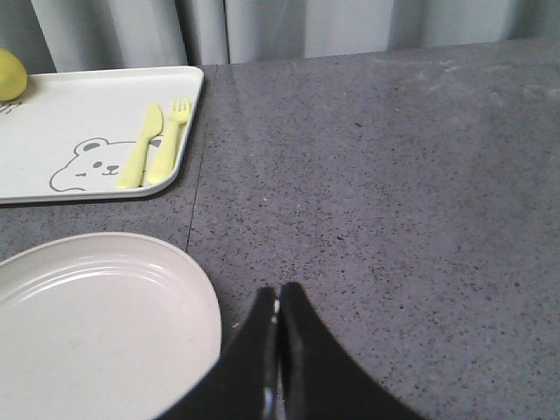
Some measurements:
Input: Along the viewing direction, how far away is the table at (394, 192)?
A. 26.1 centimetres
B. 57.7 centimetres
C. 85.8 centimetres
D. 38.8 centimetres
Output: D. 38.8 centimetres
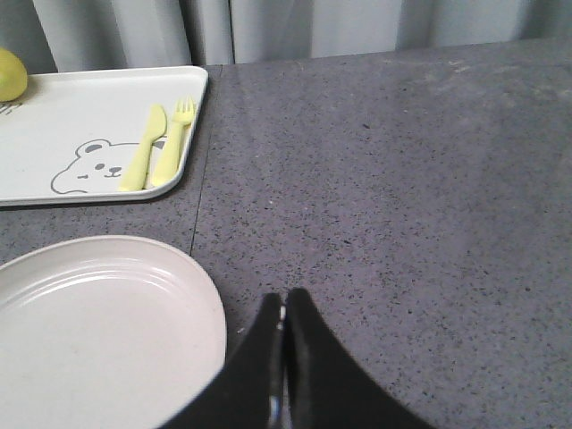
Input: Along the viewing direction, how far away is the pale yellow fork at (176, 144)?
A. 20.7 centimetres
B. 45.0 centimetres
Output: B. 45.0 centimetres
